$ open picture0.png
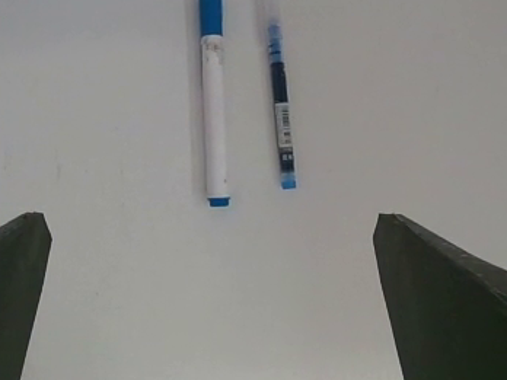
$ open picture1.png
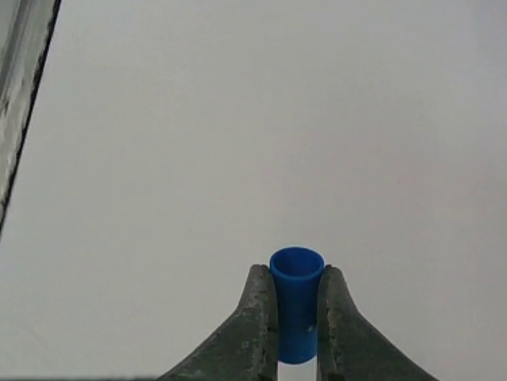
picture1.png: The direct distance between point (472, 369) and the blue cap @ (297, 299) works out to 30 cm.
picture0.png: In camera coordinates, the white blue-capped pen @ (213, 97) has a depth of 37 cm.
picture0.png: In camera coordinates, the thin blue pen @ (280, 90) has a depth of 38 cm.
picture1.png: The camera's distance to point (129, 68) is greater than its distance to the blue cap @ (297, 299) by 21 cm.
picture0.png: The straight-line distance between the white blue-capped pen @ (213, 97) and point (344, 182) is 11 cm.
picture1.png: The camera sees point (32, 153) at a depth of 31 cm.
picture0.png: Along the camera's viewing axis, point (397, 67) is 40 cm out.
